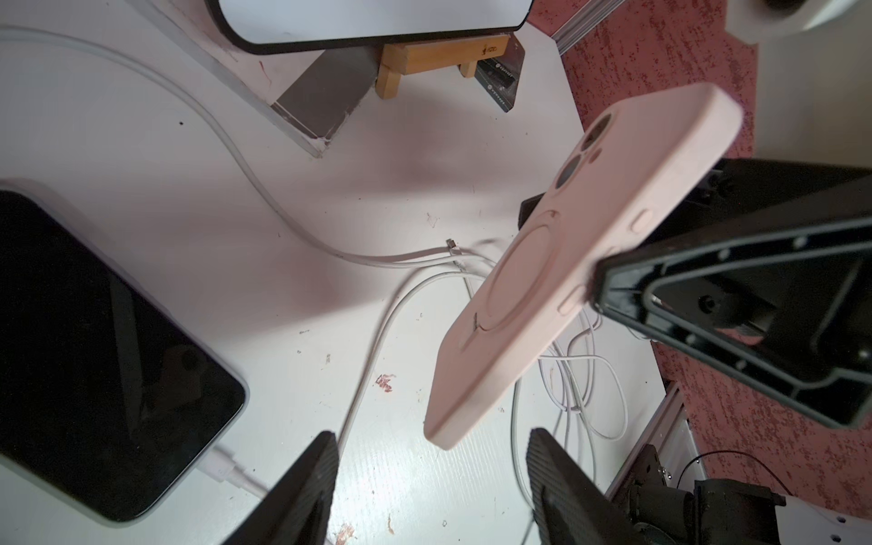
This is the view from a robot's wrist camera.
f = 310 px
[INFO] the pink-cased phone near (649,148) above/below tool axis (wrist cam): 77 millimeters up.
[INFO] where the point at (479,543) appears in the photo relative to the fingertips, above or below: Below.
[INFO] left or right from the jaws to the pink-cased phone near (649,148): Right.
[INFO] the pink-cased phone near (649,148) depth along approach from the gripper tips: 33 millimeters.
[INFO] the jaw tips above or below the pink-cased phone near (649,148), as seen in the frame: Below.
